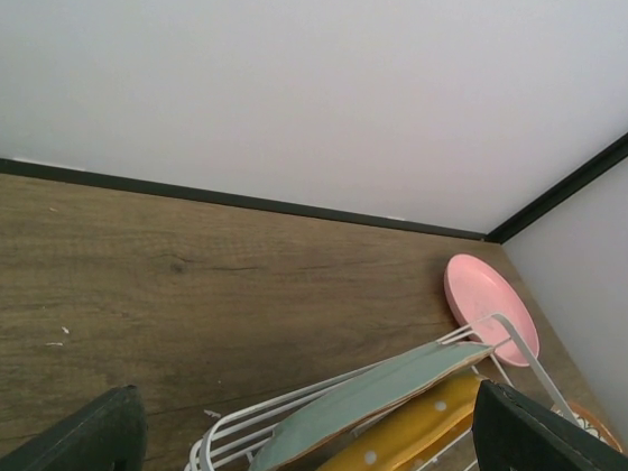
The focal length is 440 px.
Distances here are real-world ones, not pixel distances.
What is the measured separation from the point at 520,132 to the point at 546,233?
0.319 m

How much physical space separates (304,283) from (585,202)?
66.0cm

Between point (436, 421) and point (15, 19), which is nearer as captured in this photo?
point (436, 421)

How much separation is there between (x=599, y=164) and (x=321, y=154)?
603 millimetres

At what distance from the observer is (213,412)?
362 millimetres

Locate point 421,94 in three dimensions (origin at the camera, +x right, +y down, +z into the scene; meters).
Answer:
(0.131, -0.172, 0.545)

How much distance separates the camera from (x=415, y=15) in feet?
1.472

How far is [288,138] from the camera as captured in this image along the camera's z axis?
52.7 cm

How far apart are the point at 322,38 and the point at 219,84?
110 mm

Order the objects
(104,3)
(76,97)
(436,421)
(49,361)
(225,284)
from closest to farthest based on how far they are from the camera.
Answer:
(436,421)
(49,361)
(104,3)
(76,97)
(225,284)

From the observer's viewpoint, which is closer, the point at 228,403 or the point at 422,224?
the point at 228,403

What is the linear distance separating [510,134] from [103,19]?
22.85 inches

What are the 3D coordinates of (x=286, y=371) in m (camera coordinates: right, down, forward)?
(-0.027, 0.135, 0.429)

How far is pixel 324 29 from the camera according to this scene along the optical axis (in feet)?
1.396

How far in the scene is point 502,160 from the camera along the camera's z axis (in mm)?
746

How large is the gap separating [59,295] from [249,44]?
275 mm

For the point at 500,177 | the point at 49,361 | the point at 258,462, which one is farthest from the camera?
the point at 500,177

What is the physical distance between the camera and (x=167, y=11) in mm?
360

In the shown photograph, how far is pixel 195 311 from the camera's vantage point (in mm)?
411

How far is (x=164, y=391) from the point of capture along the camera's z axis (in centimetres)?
34.8

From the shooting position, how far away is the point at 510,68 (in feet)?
1.852

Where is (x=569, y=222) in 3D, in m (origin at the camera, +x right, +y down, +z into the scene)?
(0.514, -0.026, 0.888)

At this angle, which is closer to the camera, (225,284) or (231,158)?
(225,284)
